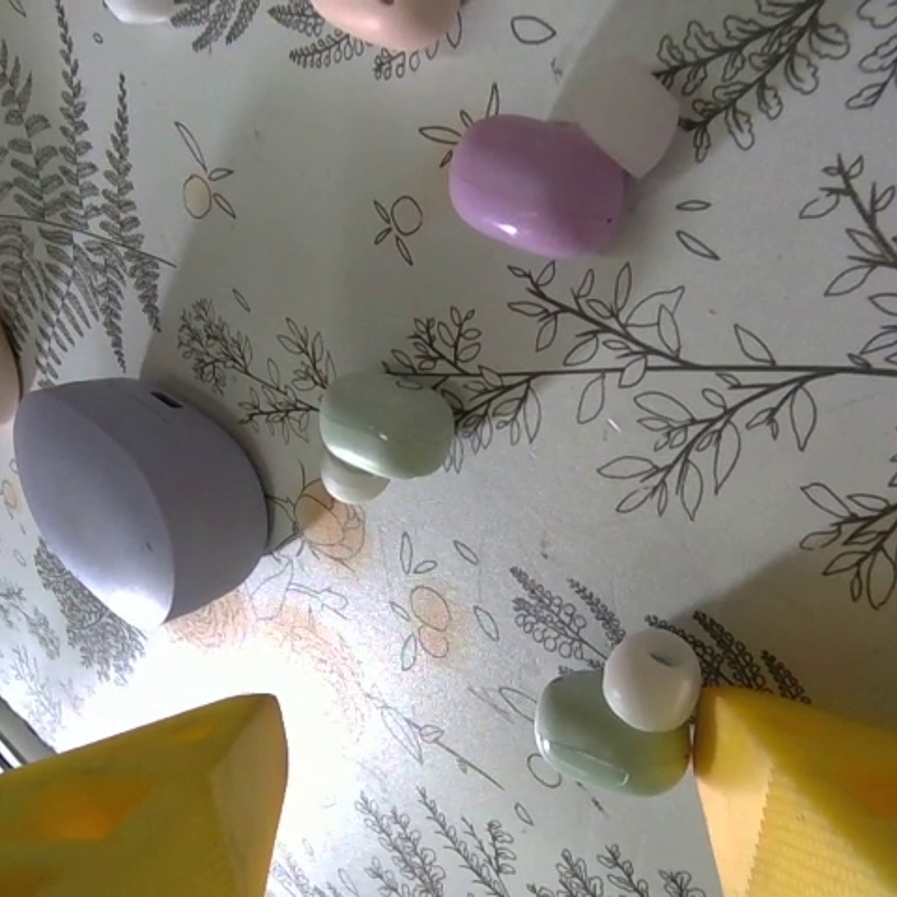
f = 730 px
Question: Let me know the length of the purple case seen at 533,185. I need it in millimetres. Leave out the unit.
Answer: 20

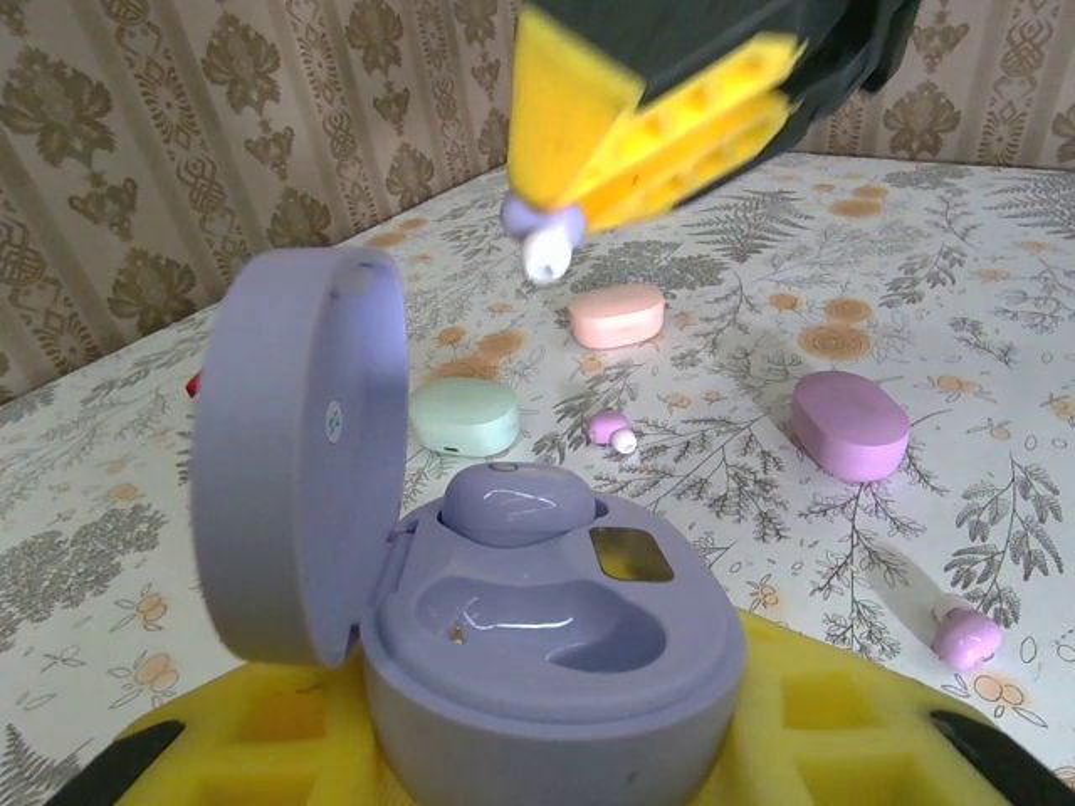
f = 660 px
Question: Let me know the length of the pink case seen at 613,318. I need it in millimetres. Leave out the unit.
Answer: 58

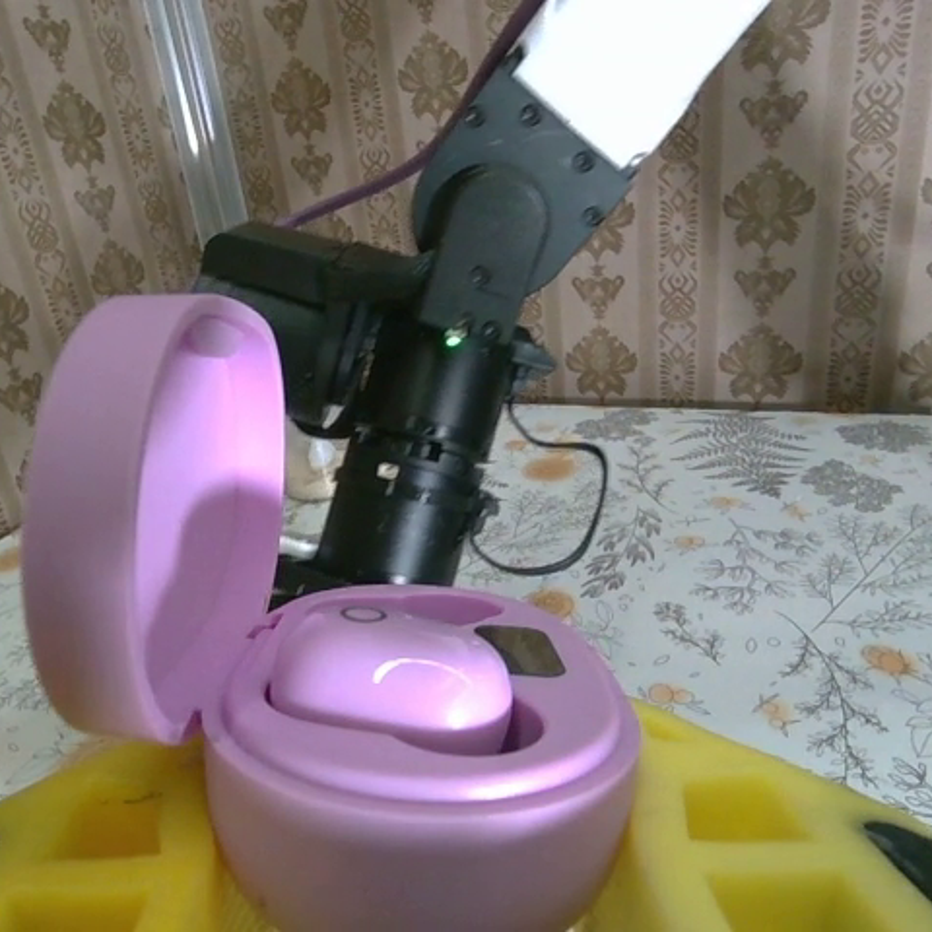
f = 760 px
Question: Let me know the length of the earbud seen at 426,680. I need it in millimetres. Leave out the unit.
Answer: 21

